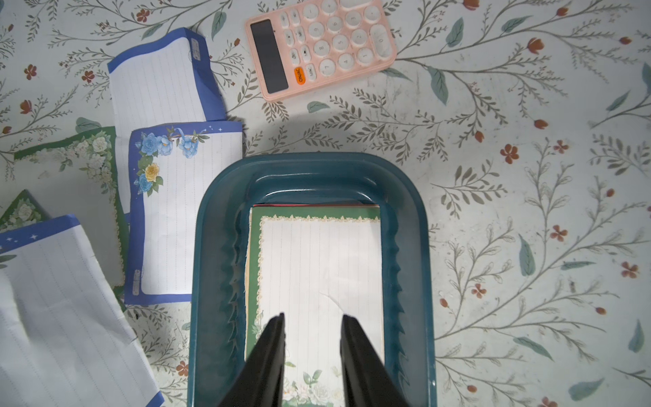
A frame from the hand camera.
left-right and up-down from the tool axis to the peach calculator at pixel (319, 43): 0.2 cm right; 11.7 cm up.
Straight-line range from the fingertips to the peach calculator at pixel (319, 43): 23.6 cm.
